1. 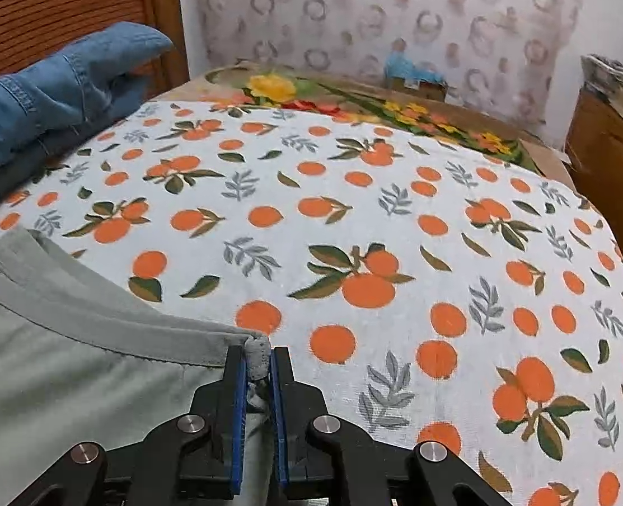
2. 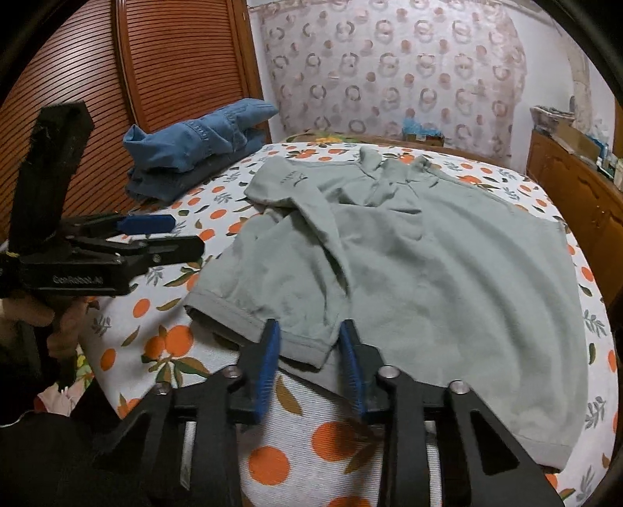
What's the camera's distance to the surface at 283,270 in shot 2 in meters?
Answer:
The estimated depth of the surface at 283,270 in shot 2 from the camera is 0.16 meters.
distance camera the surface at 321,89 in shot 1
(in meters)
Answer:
The camera depth at the surface at 321,89 in shot 1 is 1.20 meters.
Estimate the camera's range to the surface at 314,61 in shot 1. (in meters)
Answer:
The surface at 314,61 in shot 1 appears at a camera distance of 1.80 meters.
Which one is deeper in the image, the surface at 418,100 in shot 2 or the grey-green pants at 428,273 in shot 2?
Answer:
When the grey-green pants at 428,273 in shot 2 and the surface at 418,100 in shot 2 are compared by camera distance, the farther is the surface at 418,100 in shot 2.
